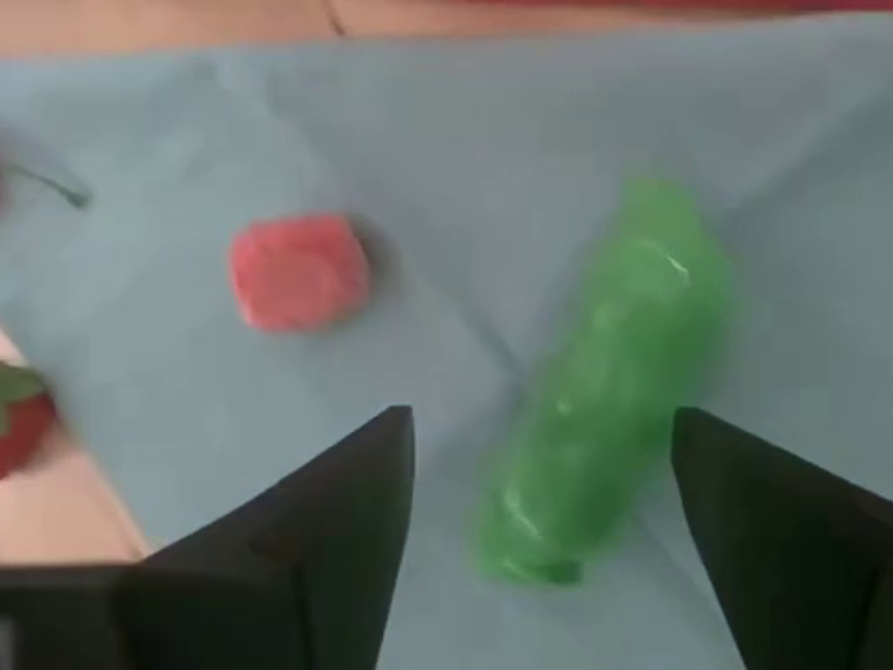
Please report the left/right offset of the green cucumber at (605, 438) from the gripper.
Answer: 10 mm to the right.
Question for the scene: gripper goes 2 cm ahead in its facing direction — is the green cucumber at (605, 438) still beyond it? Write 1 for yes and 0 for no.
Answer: 0
